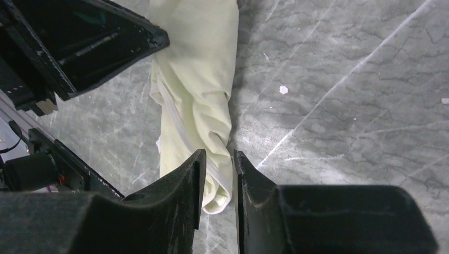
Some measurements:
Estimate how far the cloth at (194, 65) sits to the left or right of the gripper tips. My estimate is 0.022m left.
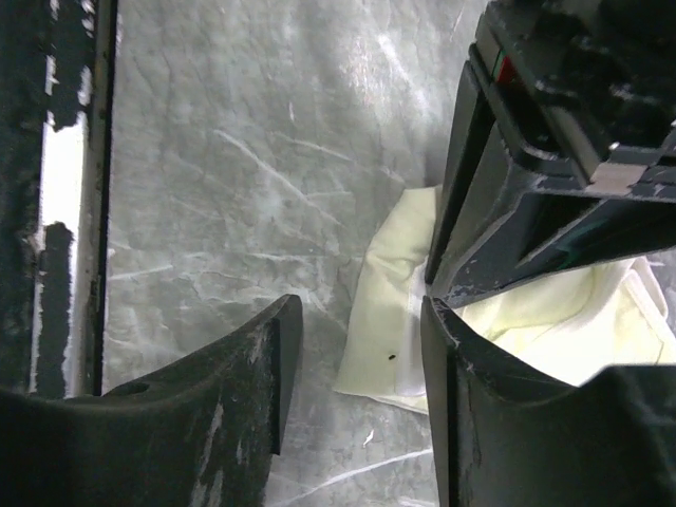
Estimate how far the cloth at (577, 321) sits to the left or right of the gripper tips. My estimate is 0.092m right.
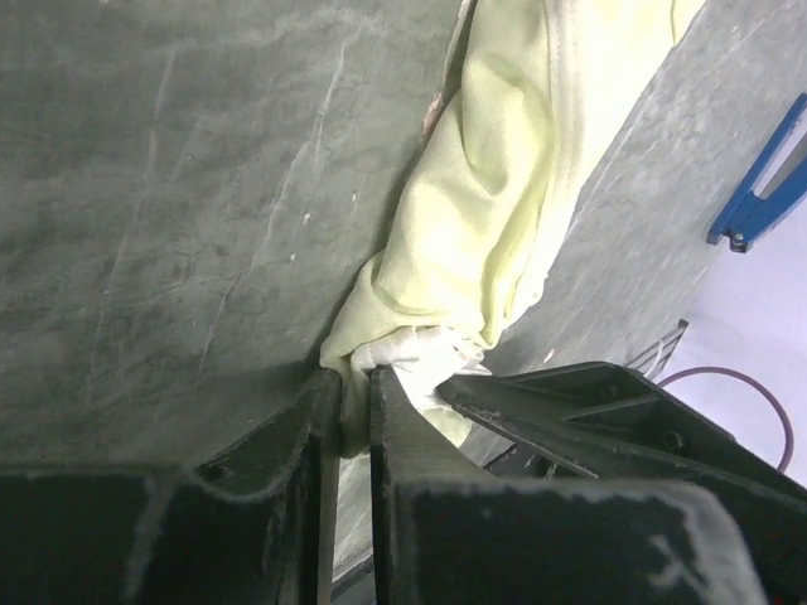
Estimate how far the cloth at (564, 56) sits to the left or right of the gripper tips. My estimate is 0.045m right.
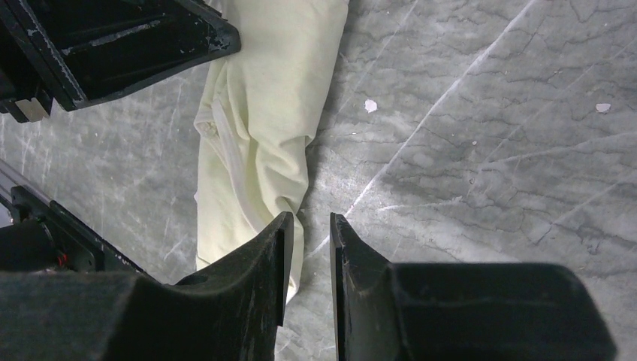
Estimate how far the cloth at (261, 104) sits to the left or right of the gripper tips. My estimate is 0.030m left.
